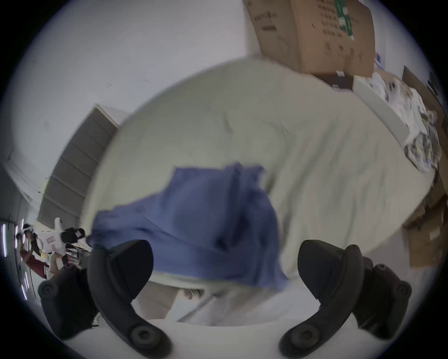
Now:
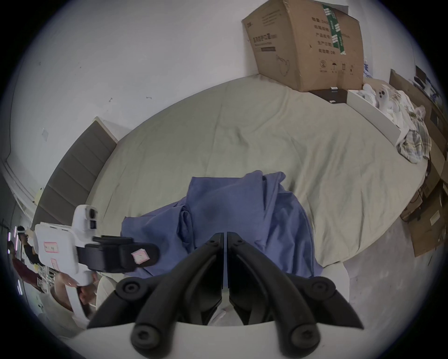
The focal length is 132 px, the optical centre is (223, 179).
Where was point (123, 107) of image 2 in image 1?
[120, 92]
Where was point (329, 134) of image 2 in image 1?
[327, 124]
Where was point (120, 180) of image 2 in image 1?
[116, 167]
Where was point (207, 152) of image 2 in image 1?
[193, 140]
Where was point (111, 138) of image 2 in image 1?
[112, 122]
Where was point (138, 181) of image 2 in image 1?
[131, 168]
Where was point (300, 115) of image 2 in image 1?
[296, 100]
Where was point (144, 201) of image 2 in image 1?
[135, 189]
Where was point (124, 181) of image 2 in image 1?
[120, 168]
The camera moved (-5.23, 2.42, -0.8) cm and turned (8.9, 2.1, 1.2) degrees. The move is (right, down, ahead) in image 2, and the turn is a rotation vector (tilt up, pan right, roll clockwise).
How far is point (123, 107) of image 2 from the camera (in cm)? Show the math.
In image 1: (120, 92)
Lens distortion: too large to triangulate
Estimated depth ≈ 85.0 cm
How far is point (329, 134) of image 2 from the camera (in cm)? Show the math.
In image 1: (327, 124)
Lens distortion: too large to triangulate
Estimated depth ≈ 27.3 cm
